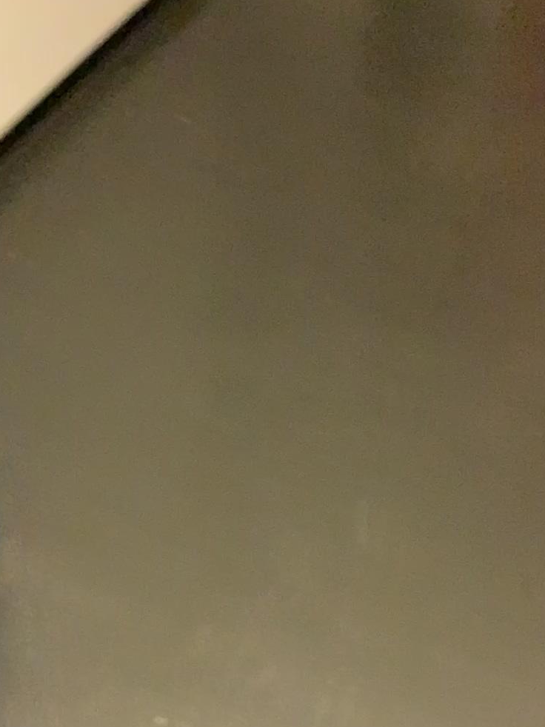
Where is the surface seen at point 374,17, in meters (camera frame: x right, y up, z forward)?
(0.26, 0.89, 3.16)

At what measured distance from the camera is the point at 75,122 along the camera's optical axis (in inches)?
105

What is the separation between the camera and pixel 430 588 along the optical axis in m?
1.70

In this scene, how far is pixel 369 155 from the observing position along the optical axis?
2.62 metres

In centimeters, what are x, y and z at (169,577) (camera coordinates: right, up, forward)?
(-15, -31, 168)

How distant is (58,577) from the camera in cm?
167

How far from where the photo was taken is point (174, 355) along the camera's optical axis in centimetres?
206

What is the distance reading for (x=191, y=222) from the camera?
7.81 feet

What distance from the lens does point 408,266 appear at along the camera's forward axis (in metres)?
2.32

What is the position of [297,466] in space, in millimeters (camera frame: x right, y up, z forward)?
(39, -164, 1871)

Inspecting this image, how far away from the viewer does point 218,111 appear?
108 inches

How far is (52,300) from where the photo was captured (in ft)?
7.09
